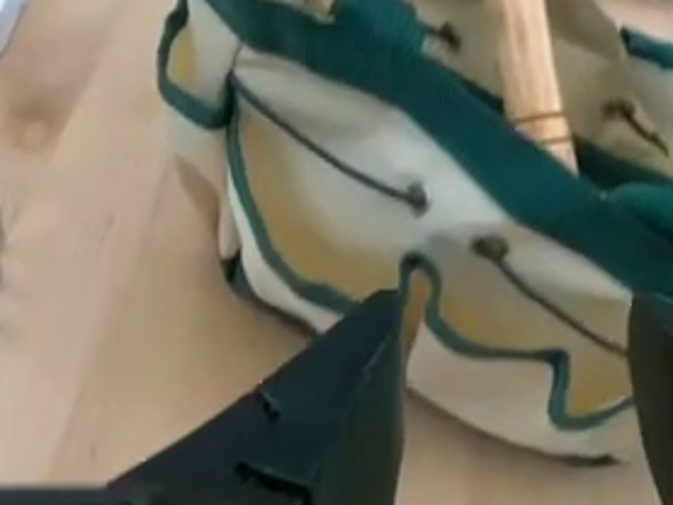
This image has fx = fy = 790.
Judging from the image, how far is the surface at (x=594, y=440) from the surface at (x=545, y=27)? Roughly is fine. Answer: The distance is about 14 centimetres.
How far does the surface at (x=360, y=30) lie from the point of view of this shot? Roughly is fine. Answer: 21 centimetres or so.
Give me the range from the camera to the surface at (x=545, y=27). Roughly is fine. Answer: About 20 centimetres.
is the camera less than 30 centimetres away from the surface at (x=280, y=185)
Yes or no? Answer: yes
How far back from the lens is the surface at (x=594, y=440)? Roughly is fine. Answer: It's roughly 25 centimetres from the lens.
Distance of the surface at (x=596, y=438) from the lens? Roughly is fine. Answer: Roughly 25 centimetres.
